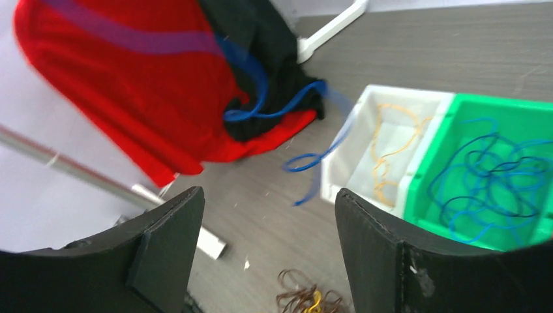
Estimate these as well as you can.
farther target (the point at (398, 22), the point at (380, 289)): The point at (398, 22).
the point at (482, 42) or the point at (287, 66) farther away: The point at (287, 66).
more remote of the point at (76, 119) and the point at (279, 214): The point at (76, 119).
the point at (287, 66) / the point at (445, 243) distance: 0.55 meters.
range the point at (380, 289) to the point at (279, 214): 0.40 meters.
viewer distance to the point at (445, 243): 0.07 meters.
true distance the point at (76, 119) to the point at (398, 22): 0.71 meters.
